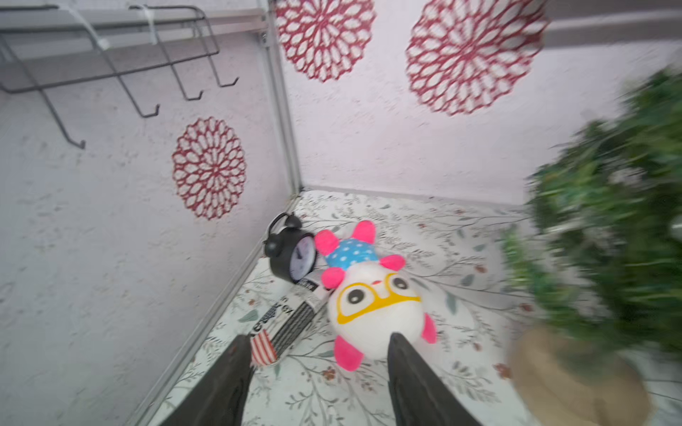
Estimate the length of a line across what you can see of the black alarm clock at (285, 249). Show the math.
Actual span ≈ 7.9 cm
Edge pixels: (270, 264), (307, 231)
Span in the image = √((307 − 270)² + (264 − 231)²) = 50 px
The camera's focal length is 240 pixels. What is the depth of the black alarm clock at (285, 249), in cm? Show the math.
Depth = focal length × actual span ÷ span in the image = 240 × 7.9 ÷ 50 = 37.9 cm
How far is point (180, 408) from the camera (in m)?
0.06
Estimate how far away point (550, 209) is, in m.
0.20
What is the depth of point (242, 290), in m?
0.42
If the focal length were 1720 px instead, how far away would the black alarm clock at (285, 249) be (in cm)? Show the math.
Depth = focal length × actual span ÷ span in the image = 1720 × 7.9 ÷ 50 = 271.8 cm
